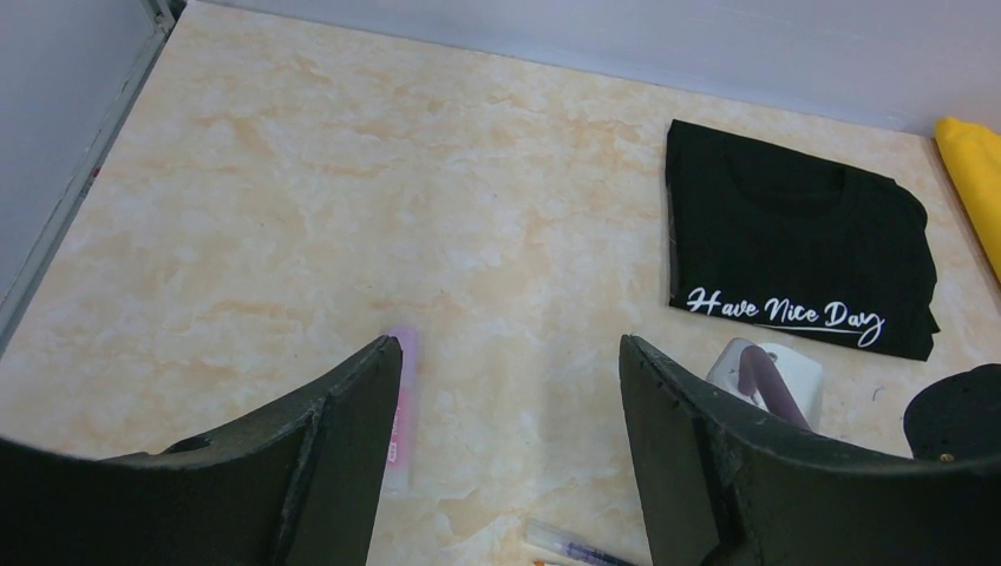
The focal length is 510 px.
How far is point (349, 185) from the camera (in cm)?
45.1
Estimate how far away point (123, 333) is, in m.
0.363
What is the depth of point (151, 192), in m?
0.415
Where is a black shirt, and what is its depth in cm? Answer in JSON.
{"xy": [797, 236], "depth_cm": 47.9}
